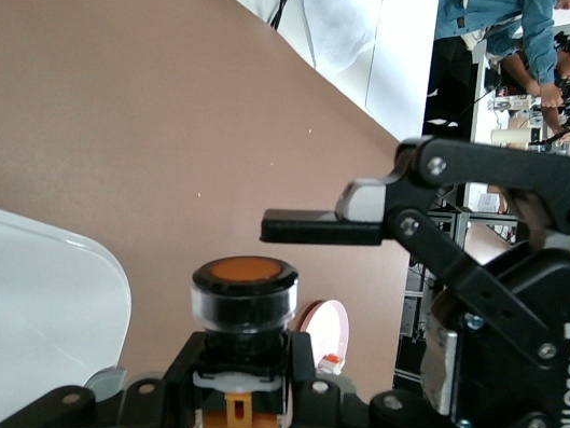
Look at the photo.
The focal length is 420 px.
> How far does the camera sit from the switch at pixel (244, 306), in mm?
The camera is 128 mm from the switch at pixel (244, 306).
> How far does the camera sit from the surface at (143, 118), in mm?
The camera is 479 mm from the surface at (143, 118).
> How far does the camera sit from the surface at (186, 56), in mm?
The camera is 523 mm from the surface at (186, 56).
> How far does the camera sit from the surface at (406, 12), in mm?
The camera is 1106 mm from the surface at (406, 12).
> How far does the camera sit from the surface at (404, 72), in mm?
The camera is 1111 mm from the surface at (404, 72).
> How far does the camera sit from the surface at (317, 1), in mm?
The camera is 760 mm from the surface at (317, 1).
